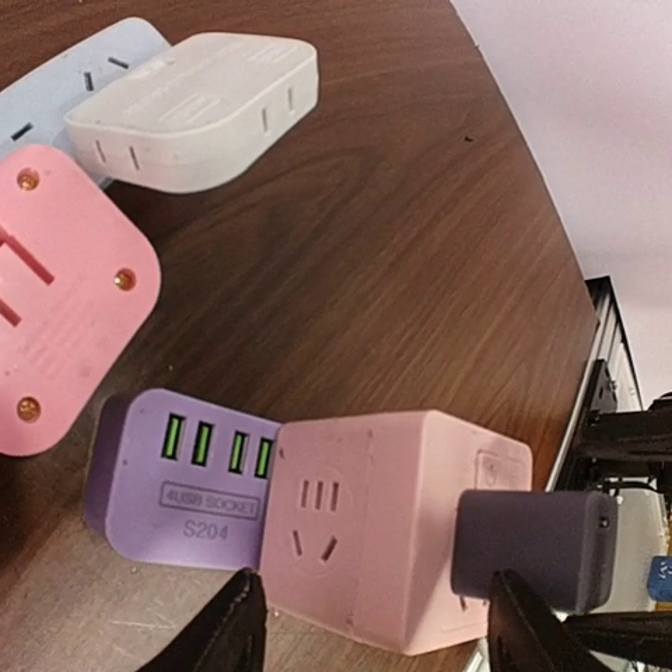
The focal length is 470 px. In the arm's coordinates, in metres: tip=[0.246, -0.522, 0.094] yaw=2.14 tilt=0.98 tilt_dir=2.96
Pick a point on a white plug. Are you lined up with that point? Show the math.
White plug: pixel (186, 122)
Going straight down, the gripper lands at: (293, 569)
Error right in the image: about -0.048 m
Error up in the image: about 0.100 m
Image right, in the arm's axes = (cos(yaw), sin(yaw)) = (cos(2.14), sin(2.14)) = (-0.539, 0.842)
Image up, in the arm's axes = (-sin(yaw), cos(yaw)) = (-0.842, -0.539)
Move = error right * image right + error up * image up = -0.048 * (-0.539, 0.842) + 0.100 * (-0.842, -0.539) = (-0.058, -0.094) m
Target = tip + move = (0.246, -0.522) + (-0.058, -0.094) = (0.188, -0.616) m
Length of the move = sqrt((-0.058)^2 + (-0.094)^2) = 0.110 m
Lined up (within 0.02 m)? 0.110 >= 0.02, so no
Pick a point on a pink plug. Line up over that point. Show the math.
Pink plug: pixel (38, 280)
Going straight down, the gripper lands at: (293, 569)
Error right in the image: about -0.069 m
Error up in the image: about 0.065 m
Image right, in the arm's axes = (cos(yaw), sin(yaw)) = (cos(2.14), sin(2.14)) = (-0.539, 0.842)
Image up, in the arm's axes = (-sin(yaw), cos(yaw)) = (-0.842, -0.539)
Move = error right * image right + error up * image up = -0.069 * (-0.539, 0.842) + 0.065 * (-0.842, -0.539) = (-0.018, -0.093) m
Target = tip + move = (0.246, -0.522) + (-0.018, -0.093) = (0.228, -0.615) m
Length of the move = sqrt((-0.018)^2 + (-0.093)^2) = 0.095 m
Lined up to begin with (within 0.02 m)? 0.095 >= 0.02, so no
